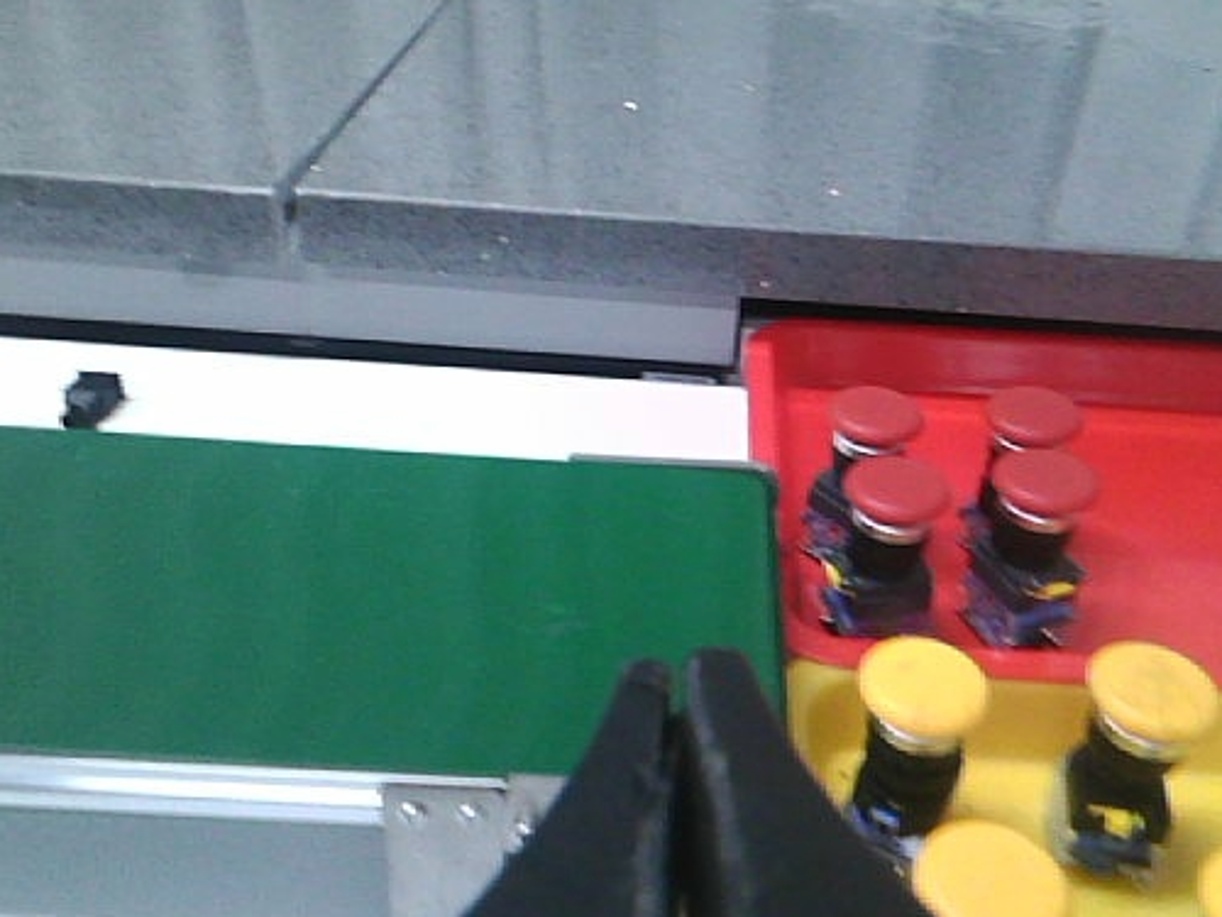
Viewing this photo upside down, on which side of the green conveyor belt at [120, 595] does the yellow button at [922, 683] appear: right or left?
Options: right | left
left
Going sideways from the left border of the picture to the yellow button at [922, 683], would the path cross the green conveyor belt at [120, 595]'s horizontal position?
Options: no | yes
yes
